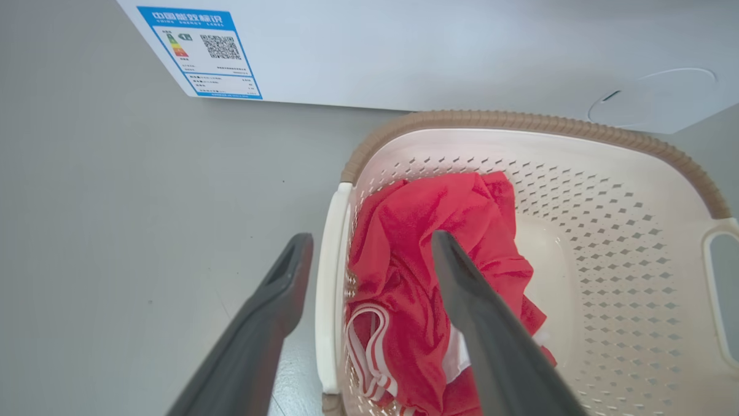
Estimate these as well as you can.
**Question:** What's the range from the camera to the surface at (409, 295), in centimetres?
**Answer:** approx. 23.9 centimetres

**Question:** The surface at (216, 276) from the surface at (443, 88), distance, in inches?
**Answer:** approx. 11.9 inches

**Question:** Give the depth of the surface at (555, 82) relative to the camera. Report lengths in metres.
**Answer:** approx. 0.287 metres

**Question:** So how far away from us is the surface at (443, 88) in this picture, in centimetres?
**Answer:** approx. 31.0 centimetres

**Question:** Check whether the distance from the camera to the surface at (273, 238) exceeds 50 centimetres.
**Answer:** no

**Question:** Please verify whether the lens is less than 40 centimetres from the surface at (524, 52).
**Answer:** yes

